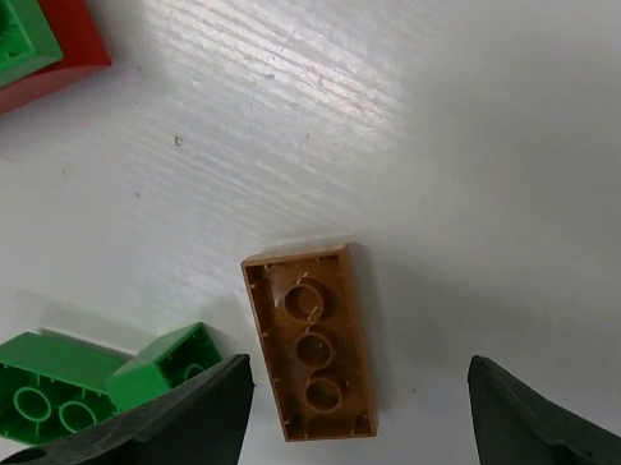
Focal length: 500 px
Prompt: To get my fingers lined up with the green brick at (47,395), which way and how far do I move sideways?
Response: left: 4.1 in

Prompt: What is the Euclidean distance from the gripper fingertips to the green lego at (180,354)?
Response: 2.3 in

